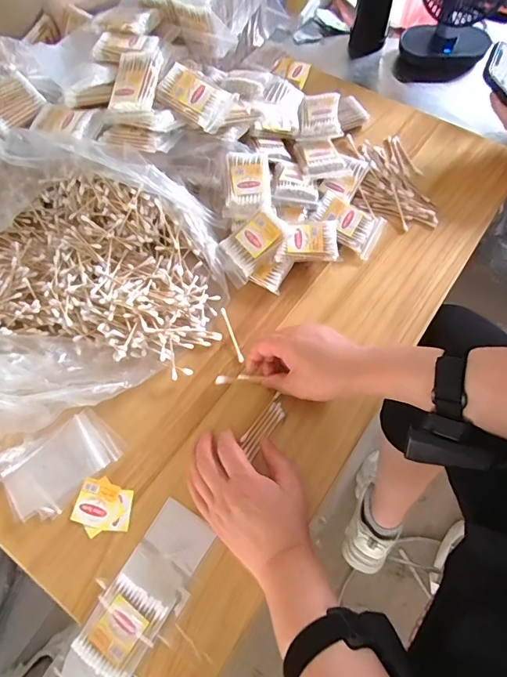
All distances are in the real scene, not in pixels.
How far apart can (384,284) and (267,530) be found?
0.32 m

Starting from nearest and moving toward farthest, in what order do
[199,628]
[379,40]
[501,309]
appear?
[199,628], [379,40], [501,309]

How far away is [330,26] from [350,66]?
85 millimetres

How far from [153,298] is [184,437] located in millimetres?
159

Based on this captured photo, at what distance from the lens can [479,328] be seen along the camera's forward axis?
0.56 meters

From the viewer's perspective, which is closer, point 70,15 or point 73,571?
point 73,571

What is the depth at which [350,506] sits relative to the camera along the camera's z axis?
92.1 centimetres

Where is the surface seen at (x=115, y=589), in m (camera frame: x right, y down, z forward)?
(-0.131, 0.238, 0.417)

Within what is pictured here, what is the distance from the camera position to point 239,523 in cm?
39.9

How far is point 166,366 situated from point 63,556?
8.34 inches

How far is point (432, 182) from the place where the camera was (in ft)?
1.98

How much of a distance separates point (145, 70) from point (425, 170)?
387 millimetres

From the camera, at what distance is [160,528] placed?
43.9 centimetres

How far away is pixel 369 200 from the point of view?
59.1cm

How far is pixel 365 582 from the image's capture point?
0.86m

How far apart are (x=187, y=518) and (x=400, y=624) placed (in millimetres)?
633

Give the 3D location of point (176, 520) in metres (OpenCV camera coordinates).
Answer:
(-0.078, 0.183, 0.442)

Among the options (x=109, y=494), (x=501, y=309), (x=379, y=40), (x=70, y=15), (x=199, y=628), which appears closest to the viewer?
(x=199, y=628)

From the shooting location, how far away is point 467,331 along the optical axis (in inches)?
22.17

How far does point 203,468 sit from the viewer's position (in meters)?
0.42

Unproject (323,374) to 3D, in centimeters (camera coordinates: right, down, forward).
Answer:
(6.8, 3.5, 42.8)

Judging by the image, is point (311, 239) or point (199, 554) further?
point (311, 239)

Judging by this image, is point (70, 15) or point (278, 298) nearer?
point (278, 298)
